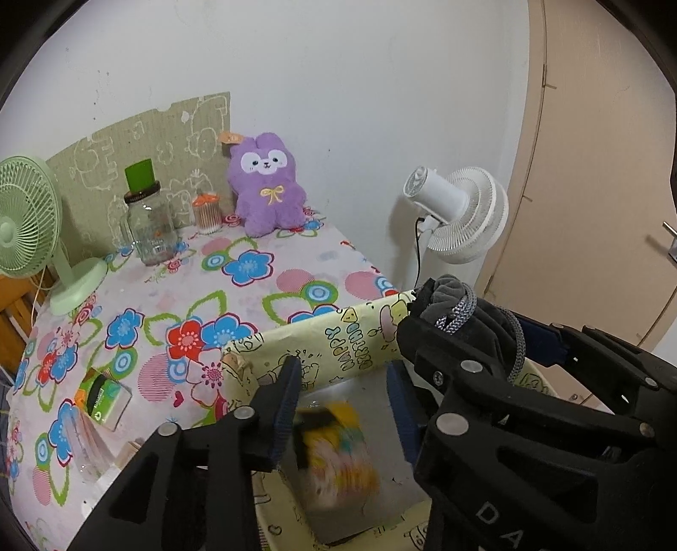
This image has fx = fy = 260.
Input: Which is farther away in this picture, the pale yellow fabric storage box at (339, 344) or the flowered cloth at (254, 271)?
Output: flowered cloth
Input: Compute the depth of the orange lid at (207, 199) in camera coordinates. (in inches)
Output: 16.7
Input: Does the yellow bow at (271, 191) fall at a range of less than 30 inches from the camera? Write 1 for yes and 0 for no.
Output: 1
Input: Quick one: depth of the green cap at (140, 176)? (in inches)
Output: 12.4
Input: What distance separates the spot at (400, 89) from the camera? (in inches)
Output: 21.8
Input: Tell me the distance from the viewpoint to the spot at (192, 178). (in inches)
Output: 18.7
